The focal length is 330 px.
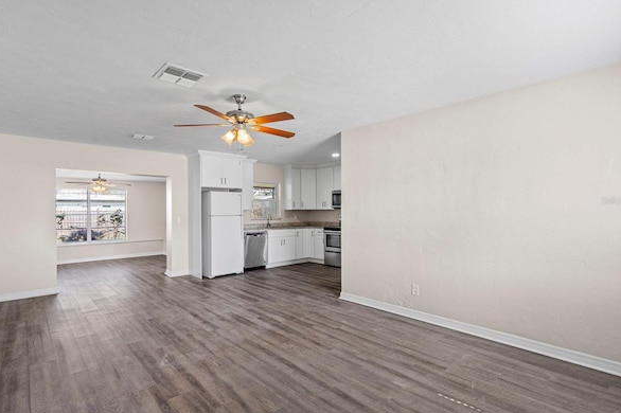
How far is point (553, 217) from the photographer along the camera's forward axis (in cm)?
304

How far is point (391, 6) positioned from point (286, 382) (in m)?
2.66

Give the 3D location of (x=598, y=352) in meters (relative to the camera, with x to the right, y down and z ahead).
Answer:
(2.35, 1.19, 2.83)

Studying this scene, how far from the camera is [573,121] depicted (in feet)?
9.60

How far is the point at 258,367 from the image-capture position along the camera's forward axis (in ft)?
9.15

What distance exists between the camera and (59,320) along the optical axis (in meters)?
3.95

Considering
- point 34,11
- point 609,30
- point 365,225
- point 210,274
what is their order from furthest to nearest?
point 210,274 → point 365,225 → point 609,30 → point 34,11

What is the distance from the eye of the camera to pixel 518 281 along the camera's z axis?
128 inches

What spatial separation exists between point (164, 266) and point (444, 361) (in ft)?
21.7

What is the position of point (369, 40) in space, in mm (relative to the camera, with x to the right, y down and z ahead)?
(404, -1147, 2291)

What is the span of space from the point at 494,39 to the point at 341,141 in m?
2.71

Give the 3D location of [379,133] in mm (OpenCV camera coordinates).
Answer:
(910, -959, 4401)

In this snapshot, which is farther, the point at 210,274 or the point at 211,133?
the point at 210,274

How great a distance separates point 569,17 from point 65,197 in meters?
10.3

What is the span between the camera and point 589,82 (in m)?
2.85

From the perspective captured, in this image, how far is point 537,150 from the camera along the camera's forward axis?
3.11m

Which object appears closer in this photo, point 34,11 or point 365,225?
point 34,11

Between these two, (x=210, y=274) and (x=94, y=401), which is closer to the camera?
(x=94, y=401)

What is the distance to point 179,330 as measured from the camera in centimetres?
361

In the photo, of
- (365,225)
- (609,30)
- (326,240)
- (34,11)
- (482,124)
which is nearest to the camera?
(34,11)

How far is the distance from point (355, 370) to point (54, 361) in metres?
2.62

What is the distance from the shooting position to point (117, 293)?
5199 millimetres

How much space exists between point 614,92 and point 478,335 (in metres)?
2.46
